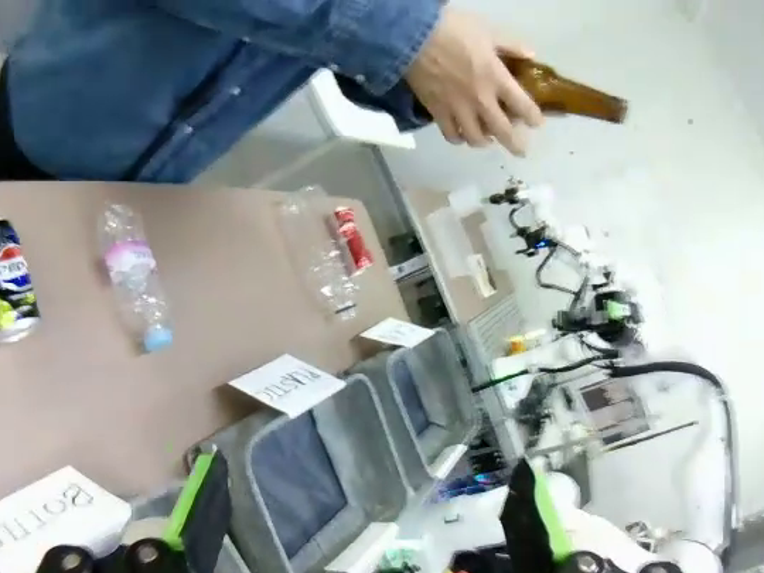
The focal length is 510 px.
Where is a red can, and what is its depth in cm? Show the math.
Pixel: (345, 220)
Opposite edges: (339, 207), (364, 267)
Span in pixels = √((364 - 339)² + (267 - 207)²) = 65 px
Real span ≈ 12.8 cm
Distance from the camera = focal length · real span / span in pixels = 510 · 12.8 / 65 = 100.4 cm
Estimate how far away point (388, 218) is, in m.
3.474
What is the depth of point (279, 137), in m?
2.675
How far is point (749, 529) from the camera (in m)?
2.610
